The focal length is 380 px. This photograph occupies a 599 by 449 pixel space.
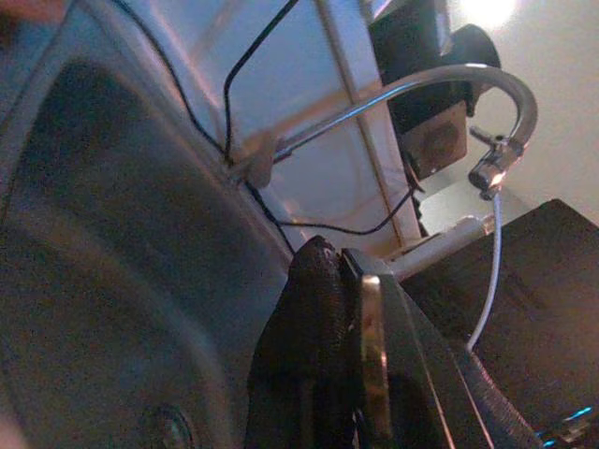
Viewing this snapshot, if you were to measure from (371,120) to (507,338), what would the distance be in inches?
14.15

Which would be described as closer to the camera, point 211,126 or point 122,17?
point 122,17

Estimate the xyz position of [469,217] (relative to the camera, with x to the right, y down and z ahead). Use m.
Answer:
(0.281, -0.013, 0.623)

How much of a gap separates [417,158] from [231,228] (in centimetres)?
35.1

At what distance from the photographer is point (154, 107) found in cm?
35.0

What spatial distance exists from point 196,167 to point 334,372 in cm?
38.0

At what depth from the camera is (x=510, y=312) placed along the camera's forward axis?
0.533 meters

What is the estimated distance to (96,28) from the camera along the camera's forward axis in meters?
0.287

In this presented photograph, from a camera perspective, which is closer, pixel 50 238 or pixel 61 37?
pixel 61 37

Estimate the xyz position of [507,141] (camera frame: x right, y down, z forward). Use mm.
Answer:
(189, -77, 340)

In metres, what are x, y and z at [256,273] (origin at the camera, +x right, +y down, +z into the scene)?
(-0.061, 0.068, 0.530)

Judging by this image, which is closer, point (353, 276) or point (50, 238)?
point (353, 276)

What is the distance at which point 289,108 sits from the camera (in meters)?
0.481

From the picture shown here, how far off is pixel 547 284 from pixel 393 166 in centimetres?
28.5

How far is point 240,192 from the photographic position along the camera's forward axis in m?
0.482

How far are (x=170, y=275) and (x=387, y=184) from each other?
0.377 m

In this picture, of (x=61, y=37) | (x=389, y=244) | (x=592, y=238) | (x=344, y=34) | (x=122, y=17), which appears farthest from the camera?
(x=389, y=244)

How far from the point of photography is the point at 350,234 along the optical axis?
28.18 inches

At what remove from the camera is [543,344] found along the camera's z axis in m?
0.504

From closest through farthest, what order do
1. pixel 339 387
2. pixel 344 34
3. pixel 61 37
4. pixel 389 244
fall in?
pixel 339 387
pixel 61 37
pixel 344 34
pixel 389 244

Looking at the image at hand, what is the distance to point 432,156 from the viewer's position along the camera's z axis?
0.653 metres

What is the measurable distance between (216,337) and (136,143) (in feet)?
0.992

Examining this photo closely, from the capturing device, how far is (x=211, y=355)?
0.536 m
